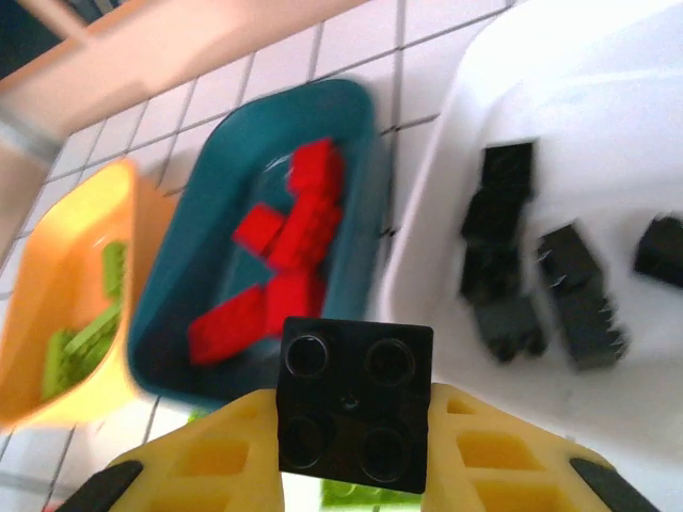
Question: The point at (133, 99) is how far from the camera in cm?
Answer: Close to 63.3cm.

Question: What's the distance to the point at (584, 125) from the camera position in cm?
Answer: About 26.8cm.

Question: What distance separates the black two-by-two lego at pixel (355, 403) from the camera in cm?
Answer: Roughly 8.1cm from the viewpoint.

